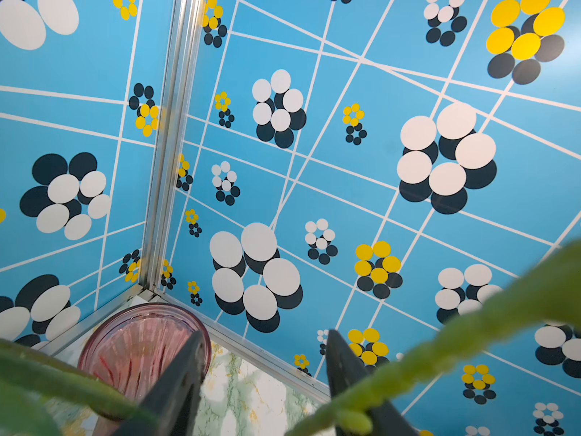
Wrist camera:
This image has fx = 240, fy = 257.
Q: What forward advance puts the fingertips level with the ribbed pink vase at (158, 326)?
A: ~100 mm
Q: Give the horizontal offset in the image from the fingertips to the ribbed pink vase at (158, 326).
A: left 100 mm
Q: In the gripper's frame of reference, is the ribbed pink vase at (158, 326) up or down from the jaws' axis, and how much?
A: down 118 mm
